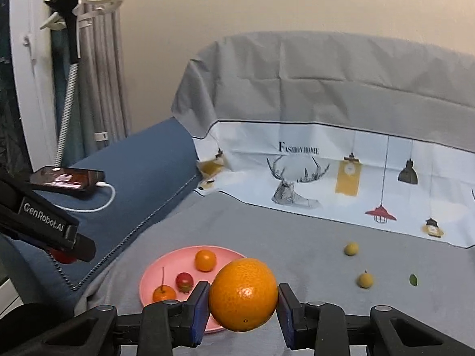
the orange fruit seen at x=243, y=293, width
1.2 in
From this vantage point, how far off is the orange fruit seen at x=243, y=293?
4.8 in
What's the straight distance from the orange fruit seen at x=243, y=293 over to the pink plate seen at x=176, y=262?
17.3 in
